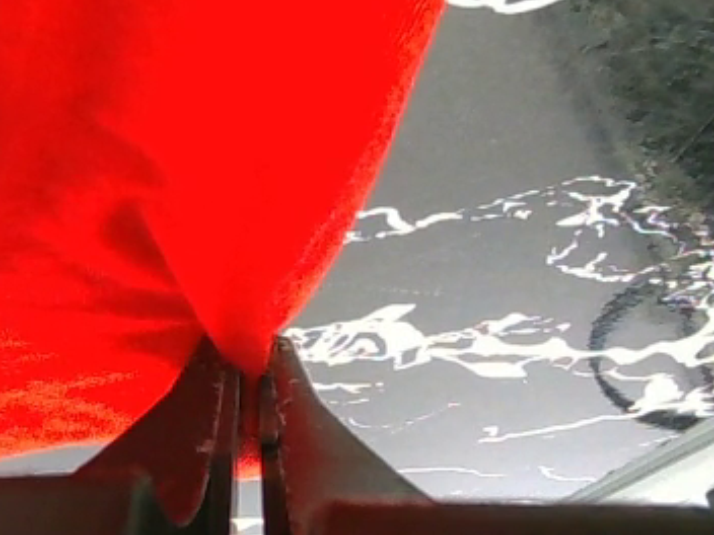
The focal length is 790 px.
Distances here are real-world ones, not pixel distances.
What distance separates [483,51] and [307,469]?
5.6 centimetres

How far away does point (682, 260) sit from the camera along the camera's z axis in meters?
0.155

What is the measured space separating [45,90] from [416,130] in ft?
0.164

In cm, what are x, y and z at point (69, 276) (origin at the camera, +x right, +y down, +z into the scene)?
(-4.4, 0.1, 11.8)

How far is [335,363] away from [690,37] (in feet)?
0.309

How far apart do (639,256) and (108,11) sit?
10.7 cm

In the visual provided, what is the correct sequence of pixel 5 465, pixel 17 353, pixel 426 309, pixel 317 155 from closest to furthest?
pixel 317 155 → pixel 17 353 → pixel 426 309 → pixel 5 465

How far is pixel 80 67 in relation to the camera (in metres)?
0.090

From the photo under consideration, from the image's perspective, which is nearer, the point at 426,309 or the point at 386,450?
the point at 386,450

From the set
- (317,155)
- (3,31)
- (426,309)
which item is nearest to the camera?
(3,31)

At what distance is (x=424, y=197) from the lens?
125mm

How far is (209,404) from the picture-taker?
0.105m

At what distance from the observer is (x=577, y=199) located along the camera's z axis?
13.2cm

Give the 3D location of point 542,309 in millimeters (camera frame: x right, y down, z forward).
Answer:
(36, 8, 163)

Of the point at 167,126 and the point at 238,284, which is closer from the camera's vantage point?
the point at 167,126

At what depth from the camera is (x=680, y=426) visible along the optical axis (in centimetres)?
24.0

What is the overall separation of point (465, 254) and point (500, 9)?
0.177ft

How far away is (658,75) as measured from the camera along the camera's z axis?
110 millimetres

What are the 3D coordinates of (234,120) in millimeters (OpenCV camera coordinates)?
(-16, -19, 100)

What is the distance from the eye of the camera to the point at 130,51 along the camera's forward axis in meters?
0.090

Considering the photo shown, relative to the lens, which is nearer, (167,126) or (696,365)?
(167,126)

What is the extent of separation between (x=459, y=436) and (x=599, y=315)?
66 millimetres

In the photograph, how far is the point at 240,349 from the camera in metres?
0.126
